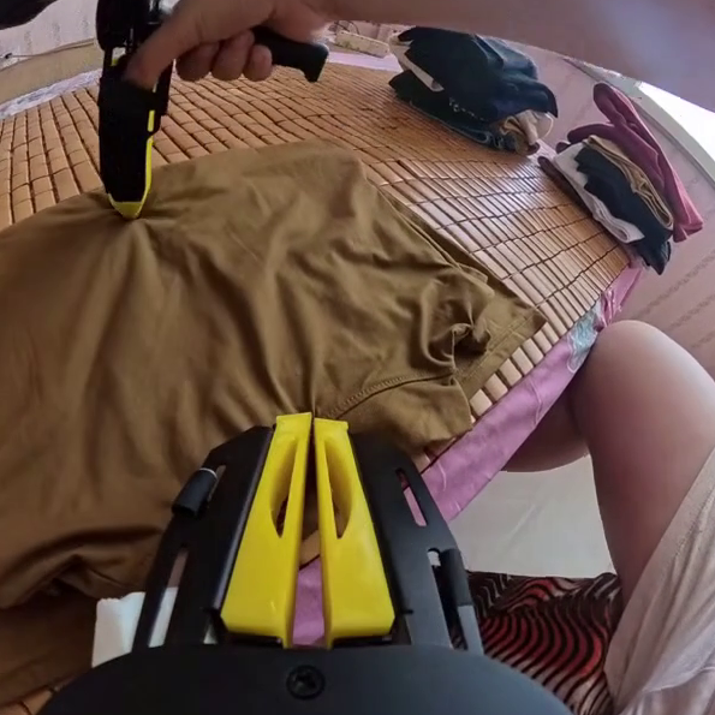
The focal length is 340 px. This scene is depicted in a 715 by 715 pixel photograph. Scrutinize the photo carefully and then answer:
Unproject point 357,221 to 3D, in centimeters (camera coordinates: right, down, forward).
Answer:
(0.2, -11.0, 26.8)

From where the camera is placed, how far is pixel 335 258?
0.779 ft

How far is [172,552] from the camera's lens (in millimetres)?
61

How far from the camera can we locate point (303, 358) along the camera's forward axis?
0.19 meters

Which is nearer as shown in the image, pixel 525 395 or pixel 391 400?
pixel 391 400

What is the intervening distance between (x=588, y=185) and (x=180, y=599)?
2.507 ft

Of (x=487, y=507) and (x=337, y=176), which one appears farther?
(x=487, y=507)

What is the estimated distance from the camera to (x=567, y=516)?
46.62 inches

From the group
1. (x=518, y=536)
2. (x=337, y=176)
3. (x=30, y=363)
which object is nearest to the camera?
(x=30, y=363)

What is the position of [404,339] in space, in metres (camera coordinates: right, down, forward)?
(0.030, -0.012, 0.216)

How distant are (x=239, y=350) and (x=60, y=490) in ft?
0.38

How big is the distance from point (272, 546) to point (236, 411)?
10.1 cm

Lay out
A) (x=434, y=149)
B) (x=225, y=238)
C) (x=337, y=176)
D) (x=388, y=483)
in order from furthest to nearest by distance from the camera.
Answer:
(x=434, y=149), (x=337, y=176), (x=225, y=238), (x=388, y=483)

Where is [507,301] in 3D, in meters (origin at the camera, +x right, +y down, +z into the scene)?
(0.130, -0.051, 0.281)

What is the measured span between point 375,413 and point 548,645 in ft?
0.86

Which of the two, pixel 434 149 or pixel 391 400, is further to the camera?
pixel 434 149

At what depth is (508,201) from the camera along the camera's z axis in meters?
0.43

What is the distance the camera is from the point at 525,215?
0.43 m

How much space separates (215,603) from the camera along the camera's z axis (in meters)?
0.05

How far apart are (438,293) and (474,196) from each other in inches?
9.44

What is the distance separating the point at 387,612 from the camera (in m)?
0.06

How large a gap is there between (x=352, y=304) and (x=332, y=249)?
52 millimetres

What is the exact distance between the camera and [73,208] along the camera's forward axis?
0.20 metres
